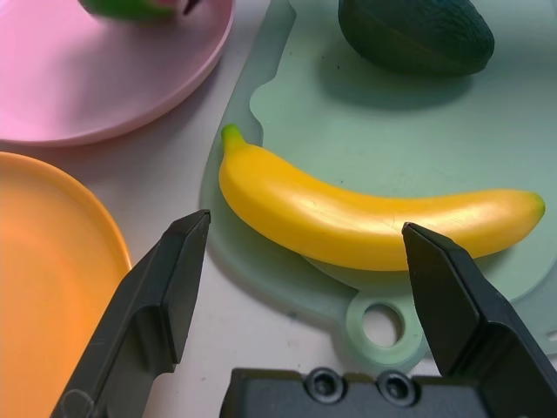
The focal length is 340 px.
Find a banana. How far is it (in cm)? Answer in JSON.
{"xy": [365, 217], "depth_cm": 14.5}
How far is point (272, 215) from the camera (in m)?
0.148
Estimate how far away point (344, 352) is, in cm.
15.6
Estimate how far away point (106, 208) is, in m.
0.191
